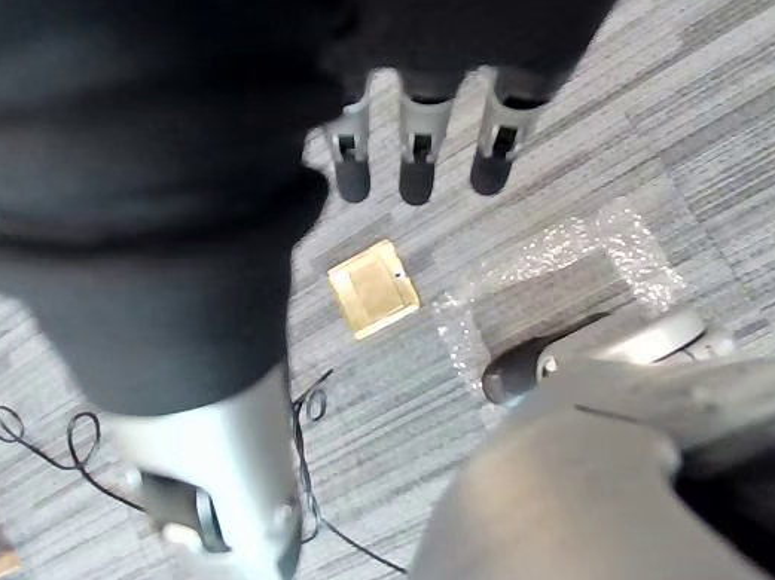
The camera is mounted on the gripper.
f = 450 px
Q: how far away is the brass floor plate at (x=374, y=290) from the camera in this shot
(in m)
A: Roughly 0.654 metres.
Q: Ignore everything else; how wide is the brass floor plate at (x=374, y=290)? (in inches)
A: It measures about 4.3 inches.
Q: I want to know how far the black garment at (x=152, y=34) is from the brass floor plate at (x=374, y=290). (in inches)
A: I'd say 24.3 inches.
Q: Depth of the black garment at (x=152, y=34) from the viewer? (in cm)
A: Its depth is about 4.1 centimetres.
